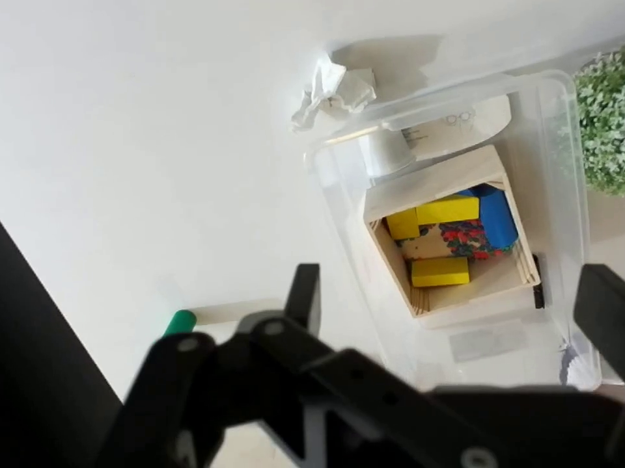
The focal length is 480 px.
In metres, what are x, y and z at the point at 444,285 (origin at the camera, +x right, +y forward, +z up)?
(0.141, 0.498, -0.055)

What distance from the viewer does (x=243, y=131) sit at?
1.559 feet

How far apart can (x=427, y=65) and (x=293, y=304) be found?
35.1cm

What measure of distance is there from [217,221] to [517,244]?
32.2 cm

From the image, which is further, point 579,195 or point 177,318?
point 177,318

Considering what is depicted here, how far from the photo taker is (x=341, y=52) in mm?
424

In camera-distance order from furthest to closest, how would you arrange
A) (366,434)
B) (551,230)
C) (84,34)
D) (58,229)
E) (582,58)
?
1. (58,229)
2. (551,230)
3. (84,34)
4. (582,58)
5. (366,434)

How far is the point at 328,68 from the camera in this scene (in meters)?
0.41

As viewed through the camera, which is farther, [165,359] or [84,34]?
[84,34]

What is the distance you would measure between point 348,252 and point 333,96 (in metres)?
0.18

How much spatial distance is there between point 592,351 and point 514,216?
0.663ft

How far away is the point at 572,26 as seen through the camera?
0.39m

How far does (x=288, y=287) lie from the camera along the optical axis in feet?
1.89

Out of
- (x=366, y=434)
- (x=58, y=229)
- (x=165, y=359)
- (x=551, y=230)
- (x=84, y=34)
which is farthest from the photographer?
(x=58, y=229)

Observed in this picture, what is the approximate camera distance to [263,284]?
57.7 cm

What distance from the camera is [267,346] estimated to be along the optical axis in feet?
0.36

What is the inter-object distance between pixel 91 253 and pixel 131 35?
0.860 ft

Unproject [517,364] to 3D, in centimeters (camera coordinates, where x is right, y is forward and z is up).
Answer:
(26.7, 60.0, -17.1)

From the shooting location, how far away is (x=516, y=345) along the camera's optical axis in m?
0.58

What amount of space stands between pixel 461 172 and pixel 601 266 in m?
0.29

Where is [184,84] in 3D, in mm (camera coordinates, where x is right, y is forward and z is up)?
(-118, 458, 140)

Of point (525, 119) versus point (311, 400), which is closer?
point (311, 400)

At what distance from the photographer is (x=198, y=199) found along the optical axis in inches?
20.63
